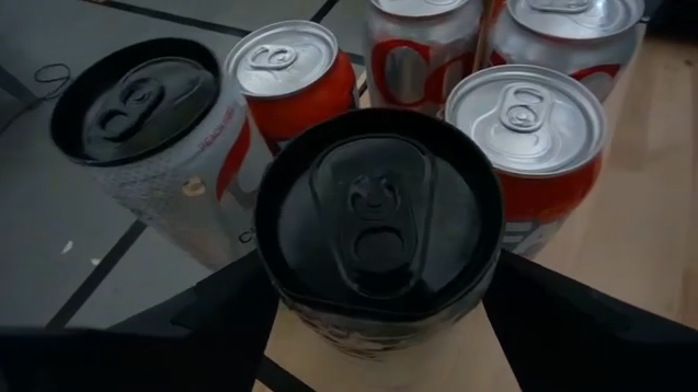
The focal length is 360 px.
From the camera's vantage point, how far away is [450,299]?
0.075m

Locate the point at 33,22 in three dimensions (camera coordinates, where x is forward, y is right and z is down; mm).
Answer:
(2405, -2137, -1176)

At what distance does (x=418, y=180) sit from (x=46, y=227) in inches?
74.87

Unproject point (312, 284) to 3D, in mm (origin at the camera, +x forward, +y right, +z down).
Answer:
(80, -8, 20)

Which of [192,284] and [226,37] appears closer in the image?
[192,284]

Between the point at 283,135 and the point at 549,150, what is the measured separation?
10.4 centimetres

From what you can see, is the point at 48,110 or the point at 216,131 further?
the point at 48,110

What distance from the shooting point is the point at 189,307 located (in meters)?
0.065

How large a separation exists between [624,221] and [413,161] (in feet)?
1.303

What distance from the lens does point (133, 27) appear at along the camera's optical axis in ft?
7.289

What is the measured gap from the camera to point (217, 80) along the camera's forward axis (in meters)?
0.110

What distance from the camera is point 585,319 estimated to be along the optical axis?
0.208 ft

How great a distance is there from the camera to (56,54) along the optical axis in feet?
7.114

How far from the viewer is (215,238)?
5.27 inches

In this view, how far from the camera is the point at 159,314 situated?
0.063 m

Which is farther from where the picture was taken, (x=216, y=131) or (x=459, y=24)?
(x=459, y=24)

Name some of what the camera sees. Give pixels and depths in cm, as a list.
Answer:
- black-topped can (376, 229): 8.1 cm

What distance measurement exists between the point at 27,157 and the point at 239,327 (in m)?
2.265
